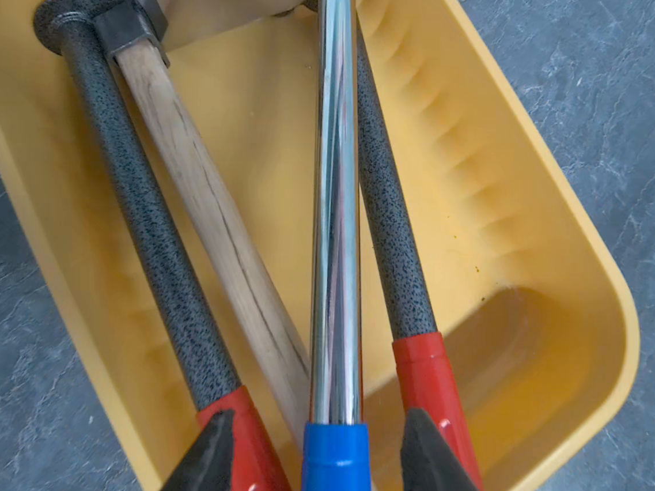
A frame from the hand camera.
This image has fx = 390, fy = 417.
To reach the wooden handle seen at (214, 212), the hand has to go left.
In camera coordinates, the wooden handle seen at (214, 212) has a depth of 8 inches.
